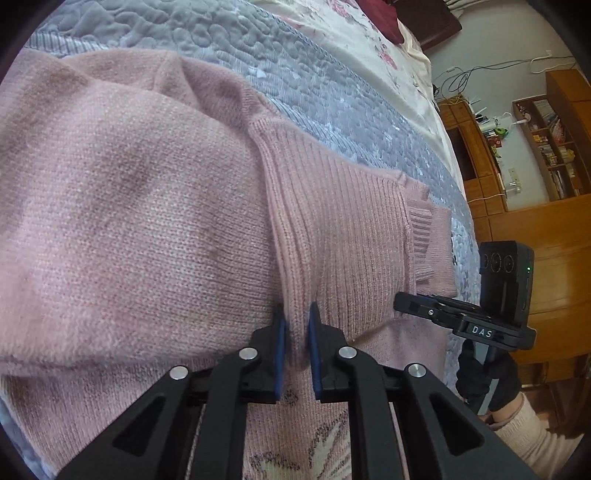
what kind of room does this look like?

a bedroom

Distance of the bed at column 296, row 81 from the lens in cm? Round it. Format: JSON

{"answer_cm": 19}

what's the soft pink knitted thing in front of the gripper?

it's a piece of knitted clothing, like a sweater.

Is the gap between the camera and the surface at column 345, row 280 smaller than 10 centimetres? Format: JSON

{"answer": false}

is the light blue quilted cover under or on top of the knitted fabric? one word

under

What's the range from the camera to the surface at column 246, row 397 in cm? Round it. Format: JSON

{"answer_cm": 6}

